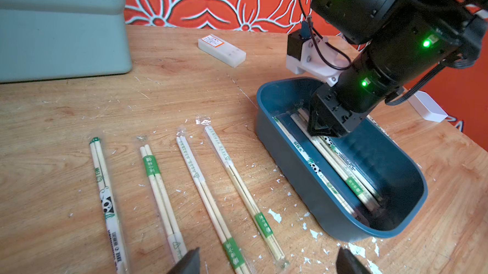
Q1. In the camera view, is neither 'the gripper is right of the small white block located at <218, 48>' nor 'the small white block located at <218, 48> is left of the gripper' false?
a: yes
b: no
A1. a

Q2. If the photo were flipped horizontally, which side would the teal storage box located at <63, 33> be on, left or right?
a: right
b: left
A2. a

